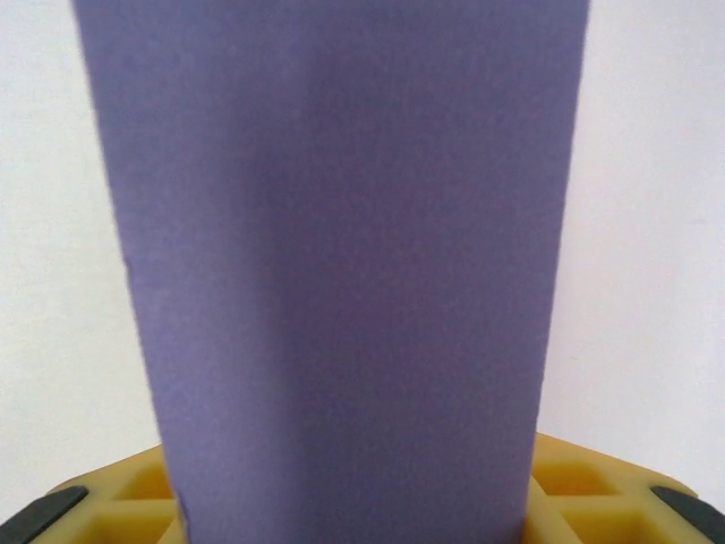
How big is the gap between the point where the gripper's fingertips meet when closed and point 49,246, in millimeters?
103

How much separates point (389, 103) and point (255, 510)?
50 mm

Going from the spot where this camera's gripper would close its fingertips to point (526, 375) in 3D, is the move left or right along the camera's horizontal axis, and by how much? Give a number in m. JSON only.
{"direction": "right", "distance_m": 0.019}

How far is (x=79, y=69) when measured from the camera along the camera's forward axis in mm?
115

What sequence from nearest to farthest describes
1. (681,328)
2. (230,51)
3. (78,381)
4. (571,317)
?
(230,51), (78,381), (571,317), (681,328)

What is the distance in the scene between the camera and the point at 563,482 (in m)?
0.07

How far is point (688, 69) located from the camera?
0.21 metres

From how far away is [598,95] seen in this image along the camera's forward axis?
7.59 inches

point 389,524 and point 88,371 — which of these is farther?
point 88,371

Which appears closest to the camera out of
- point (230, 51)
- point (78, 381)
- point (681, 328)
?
point (230, 51)

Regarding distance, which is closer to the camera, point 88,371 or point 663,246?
point 88,371

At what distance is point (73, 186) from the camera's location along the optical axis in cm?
12.1

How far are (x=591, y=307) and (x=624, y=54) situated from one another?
0.12 meters

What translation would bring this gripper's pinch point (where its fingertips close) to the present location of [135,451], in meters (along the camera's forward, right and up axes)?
(0.056, -0.080, -0.026)

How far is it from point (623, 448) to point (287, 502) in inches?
11.61

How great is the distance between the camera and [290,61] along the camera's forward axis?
0.137 feet

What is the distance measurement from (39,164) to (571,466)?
142 mm

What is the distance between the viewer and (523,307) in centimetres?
5.1

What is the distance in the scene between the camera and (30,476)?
137mm

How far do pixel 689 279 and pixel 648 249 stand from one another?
0.154ft

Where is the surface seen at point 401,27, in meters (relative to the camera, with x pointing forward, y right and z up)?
(0.042, 0.003, 0.023)

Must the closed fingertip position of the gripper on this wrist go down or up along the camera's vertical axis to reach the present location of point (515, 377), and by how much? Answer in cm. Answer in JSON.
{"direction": "up", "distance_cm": 2.3}

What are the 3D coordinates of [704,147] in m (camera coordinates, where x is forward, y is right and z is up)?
(0.230, 0.178, 0.065)

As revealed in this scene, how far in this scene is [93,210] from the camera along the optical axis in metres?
0.12

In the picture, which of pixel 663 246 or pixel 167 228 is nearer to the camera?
pixel 167 228

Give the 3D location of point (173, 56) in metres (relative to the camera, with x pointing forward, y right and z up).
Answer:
(0.041, -0.018, 0.020)
